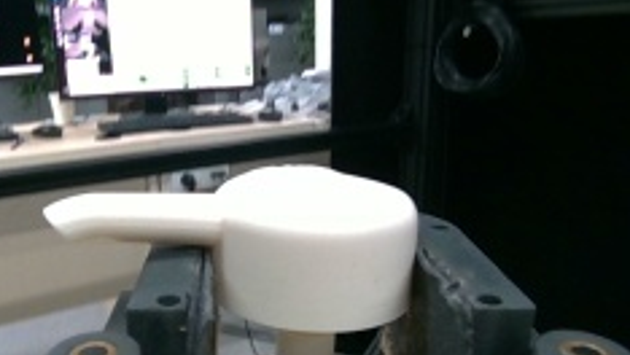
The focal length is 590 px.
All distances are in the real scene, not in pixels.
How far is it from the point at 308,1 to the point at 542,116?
13.943 feet

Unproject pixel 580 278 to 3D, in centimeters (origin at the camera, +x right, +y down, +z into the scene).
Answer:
(50.8, 19.7, 117.3)

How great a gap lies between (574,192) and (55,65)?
1.36 metres

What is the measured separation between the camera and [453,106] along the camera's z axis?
4.265ft

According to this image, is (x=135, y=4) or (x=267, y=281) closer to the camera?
(x=267, y=281)

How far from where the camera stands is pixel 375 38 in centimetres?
126.9

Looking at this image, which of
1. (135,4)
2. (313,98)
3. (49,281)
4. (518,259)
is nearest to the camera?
(518,259)

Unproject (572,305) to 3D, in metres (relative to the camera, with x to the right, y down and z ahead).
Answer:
(0.503, 0.254, 1.193)

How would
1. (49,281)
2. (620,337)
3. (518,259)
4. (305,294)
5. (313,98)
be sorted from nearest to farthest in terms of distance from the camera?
(305,294) < (620,337) < (518,259) < (49,281) < (313,98)

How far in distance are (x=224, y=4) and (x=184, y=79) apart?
0.864ft

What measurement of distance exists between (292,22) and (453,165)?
4163 millimetres

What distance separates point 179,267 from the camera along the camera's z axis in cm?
8.6

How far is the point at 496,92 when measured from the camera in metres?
1.18

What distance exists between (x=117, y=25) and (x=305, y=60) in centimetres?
356.4

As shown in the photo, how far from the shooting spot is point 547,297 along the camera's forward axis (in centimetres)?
122.8

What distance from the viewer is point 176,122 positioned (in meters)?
1.67

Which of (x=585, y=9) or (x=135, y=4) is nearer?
(x=585, y=9)

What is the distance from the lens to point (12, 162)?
2.897 feet

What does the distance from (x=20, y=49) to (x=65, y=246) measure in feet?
2.09

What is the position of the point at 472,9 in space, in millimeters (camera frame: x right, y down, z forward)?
(293, -316, 1165)

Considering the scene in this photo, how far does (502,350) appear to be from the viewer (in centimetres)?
7.9

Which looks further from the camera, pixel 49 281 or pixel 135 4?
pixel 135 4

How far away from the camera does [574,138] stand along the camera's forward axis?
114.4 cm
